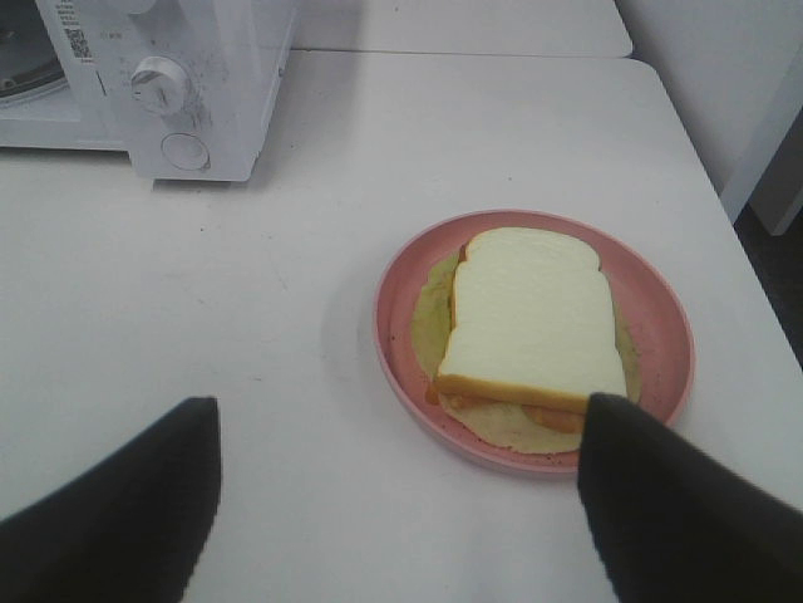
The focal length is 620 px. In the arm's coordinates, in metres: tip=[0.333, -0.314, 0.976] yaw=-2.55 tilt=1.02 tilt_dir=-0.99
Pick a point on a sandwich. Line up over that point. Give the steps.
Sandwich: at (533, 320)
Where the gripper would land: below the image
Offset right in the image ≈ 0.090 m
Offset up in the image ≈ 0.160 m
Image right, in the arm's axes = (cos(yaw), sin(yaw)) = (cos(-2.55), sin(-2.55)) = (-0.830, -0.558)
Image up, in the arm's axes = (-sin(yaw), cos(yaw)) = (0.558, -0.830)
Move = offset right * image right + offset up * image up = 0.090 * (-0.830, -0.558) + 0.160 * (0.558, -0.830) = (0.015, -0.183) m
Target = tip + move = (0.333, -0.314) + (0.015, -0.183) = (0.348, -0.497) m
Length of the move = sqrt(0.015^2 + (-0.183)^2) = 0.184 m
Lined up to begin with (within 0.02 m)? 0.184 >= 0.02, so no
